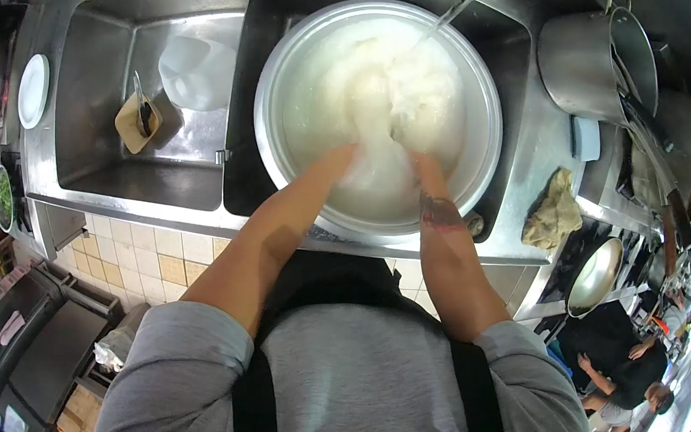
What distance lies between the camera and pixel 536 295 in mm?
626

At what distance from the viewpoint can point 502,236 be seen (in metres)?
0.503

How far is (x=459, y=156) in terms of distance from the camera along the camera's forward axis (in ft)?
1.742

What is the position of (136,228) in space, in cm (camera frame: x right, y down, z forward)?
(-130.4, 8.8, 128.5)

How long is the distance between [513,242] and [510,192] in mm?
129

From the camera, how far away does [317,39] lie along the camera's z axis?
1.360 ft

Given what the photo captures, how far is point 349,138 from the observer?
52.0 centimetres

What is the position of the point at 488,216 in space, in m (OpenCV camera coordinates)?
(0.293, 0.002, 0.489)

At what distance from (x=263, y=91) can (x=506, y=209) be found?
501 mm

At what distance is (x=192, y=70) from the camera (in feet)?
1.348

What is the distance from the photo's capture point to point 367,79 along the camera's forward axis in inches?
18.91

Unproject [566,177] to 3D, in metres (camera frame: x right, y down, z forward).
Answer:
(0.486, -0.082, 0.433)

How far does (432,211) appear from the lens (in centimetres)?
38.5

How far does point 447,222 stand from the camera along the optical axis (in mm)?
361
